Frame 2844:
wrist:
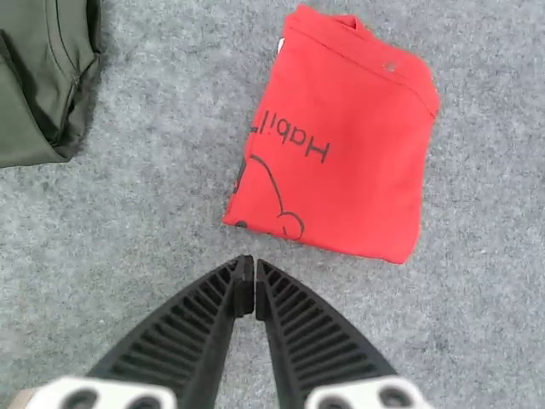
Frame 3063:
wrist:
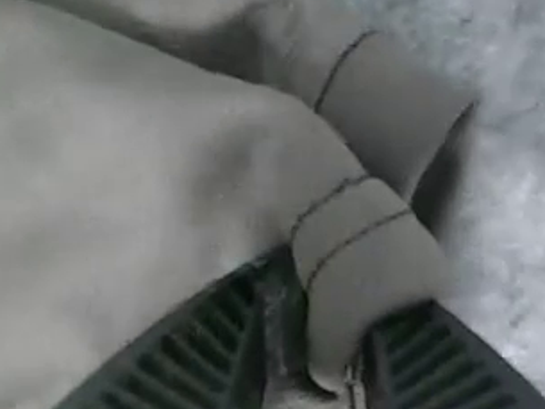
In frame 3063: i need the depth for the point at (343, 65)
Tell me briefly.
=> Roughly 128 millimeters.
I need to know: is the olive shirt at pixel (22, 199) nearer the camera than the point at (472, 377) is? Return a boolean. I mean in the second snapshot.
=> False
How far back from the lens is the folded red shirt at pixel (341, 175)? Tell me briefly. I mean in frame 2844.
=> Estimated at 299 millimeters.
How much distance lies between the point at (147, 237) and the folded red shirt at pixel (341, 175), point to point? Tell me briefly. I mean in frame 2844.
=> About 152 millimeters, straight-line.
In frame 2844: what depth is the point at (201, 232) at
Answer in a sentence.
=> I'd estimate 290 millimeters.
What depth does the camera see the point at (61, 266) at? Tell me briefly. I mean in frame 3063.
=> 143 millimeters.
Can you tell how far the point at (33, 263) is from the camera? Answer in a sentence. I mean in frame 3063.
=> It's roughly 143 millimeters from the lens.
